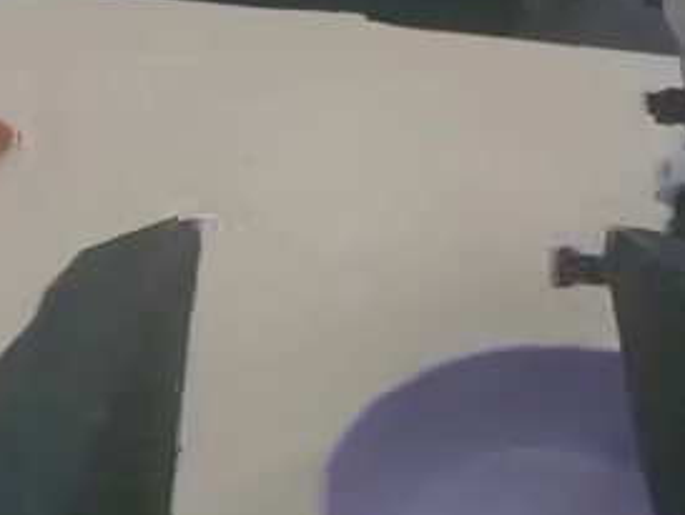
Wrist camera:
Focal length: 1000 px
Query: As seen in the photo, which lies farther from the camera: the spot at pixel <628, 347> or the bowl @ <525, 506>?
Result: the bowl @ <525, 506>
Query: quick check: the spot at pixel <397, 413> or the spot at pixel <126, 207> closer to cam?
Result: the spot at pixel <397, 413>
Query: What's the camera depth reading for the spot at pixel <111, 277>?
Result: about 8 cm
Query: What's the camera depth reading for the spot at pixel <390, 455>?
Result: about 31 cm
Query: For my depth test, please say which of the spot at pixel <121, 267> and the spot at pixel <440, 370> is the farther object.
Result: the spot at pixel <440, 370>
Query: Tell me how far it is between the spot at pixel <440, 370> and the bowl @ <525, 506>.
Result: about 5 cm
